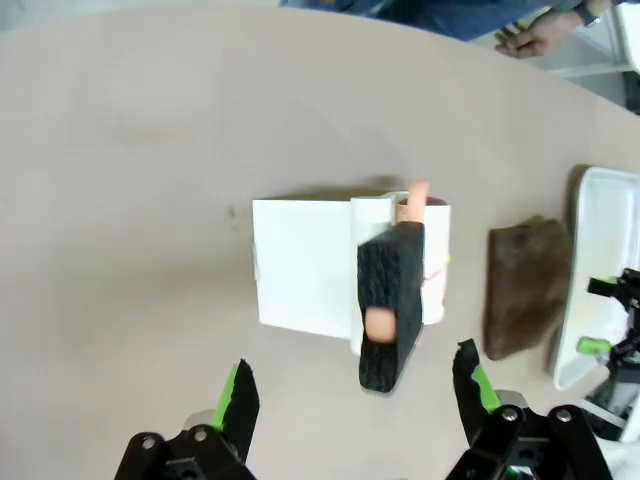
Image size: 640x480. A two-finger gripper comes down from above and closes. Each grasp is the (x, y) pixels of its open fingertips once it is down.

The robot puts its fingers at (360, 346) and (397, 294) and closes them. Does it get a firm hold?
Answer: No

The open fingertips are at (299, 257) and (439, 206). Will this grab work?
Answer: No

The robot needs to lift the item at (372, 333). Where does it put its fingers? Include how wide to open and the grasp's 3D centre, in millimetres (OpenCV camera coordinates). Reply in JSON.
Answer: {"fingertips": [[321, 337], [430, 268]], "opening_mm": 76, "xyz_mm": [33, 31, 199]}

